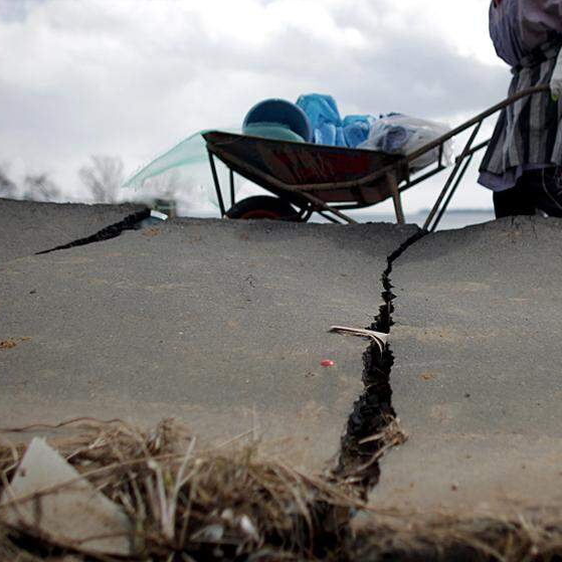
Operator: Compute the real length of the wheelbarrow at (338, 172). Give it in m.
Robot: 1.57 m
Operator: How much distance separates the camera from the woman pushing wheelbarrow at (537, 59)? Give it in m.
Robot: 3.03 m
